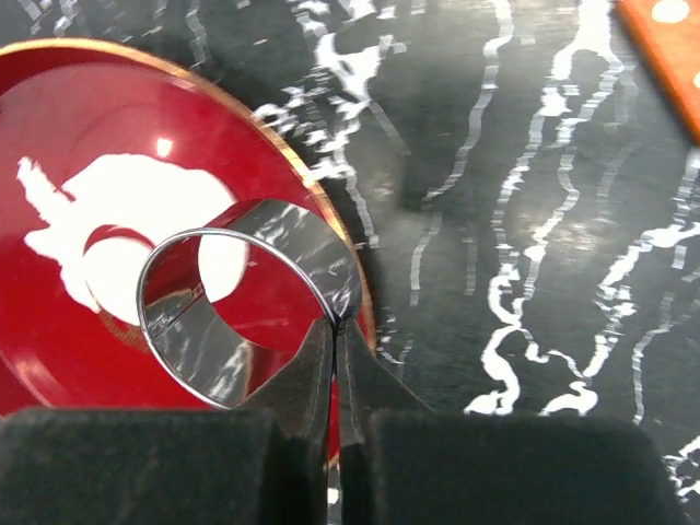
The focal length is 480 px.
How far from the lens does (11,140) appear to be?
269mm

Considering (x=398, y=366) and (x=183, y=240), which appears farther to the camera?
(x=398, y=366)

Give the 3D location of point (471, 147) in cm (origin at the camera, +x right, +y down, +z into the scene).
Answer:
(5.7, -5.4, 22.2)

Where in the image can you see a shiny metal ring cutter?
(200, 350)

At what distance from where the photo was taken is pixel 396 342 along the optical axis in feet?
0.89

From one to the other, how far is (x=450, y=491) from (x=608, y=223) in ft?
0.74

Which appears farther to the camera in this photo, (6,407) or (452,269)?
(6,407)

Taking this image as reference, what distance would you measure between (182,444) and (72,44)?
0.796 feet

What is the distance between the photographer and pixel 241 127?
9.30 inches

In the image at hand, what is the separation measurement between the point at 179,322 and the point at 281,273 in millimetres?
102

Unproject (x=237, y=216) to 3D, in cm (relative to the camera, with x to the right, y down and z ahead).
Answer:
(-3.5, -1.4, 14.5)

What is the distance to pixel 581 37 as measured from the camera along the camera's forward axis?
7.75 inches

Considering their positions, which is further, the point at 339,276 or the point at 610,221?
the point at 610,221

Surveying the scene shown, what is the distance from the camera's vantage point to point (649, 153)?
0.21m

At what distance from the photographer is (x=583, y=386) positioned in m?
0.26

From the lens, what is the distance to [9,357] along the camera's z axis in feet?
1.11

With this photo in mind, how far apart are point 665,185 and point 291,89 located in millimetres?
176

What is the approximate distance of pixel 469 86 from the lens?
0.21 meters
